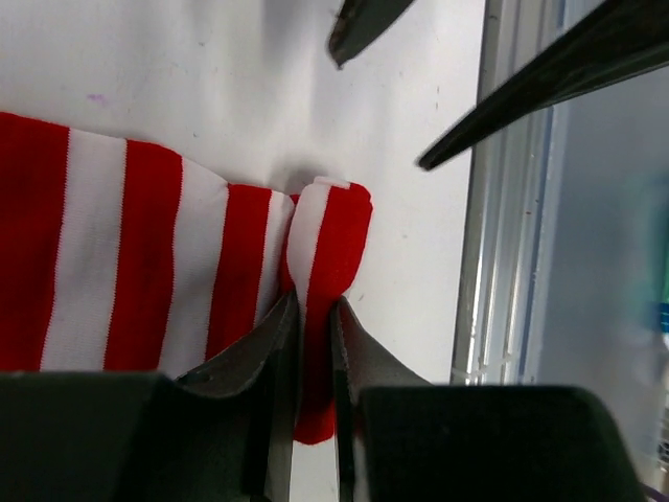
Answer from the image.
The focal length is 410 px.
Relative to the camera, the spot at pixel [366, 212] sits at a depth of one hundred forty-four millimetres.
The distance from the camera to the spot at pixel [147, 331] is one hundred twenty-five millimetres.
The estimated distance from the spot at pixel [366, 212] to the spot at pixel [559, 70] is seventy-eight millimetres.
In this photo, of the spot at pixel [418, 47] and the spot at pixel [624, 141], the more distant one is the spot at pixel [624, 141].
Relative to the camera, the spot at pixel [189, 172] sits at a depth of one hundred twenty-eight millimetres.
As for the spot at pixel [559, 70] and the spot at pixel [285, 421], the farther away is the spot at pixel [285, 421].
